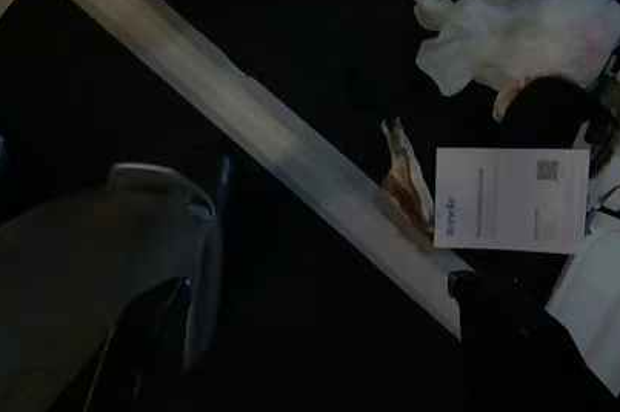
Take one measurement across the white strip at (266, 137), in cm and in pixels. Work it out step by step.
Real size ≈ 6.0 cm
Edge pixels: (251, 155), (290, 111)
Size in pixels = √((290 - 251)² + (155 - 111)²) = 59 px
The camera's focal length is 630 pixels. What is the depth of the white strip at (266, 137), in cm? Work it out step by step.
Distance from the camera = focal length × real size / size in pixels = 630 × 6.0 / 59 = 64.1 cm
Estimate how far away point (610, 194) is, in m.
0.628
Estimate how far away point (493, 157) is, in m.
0.620
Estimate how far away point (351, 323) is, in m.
0.677
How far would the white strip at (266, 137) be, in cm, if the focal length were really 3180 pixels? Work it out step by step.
Distance from the camera = focal length × real size / size in pixels = 3180 × 6.0 / 59 = 323.4 cm
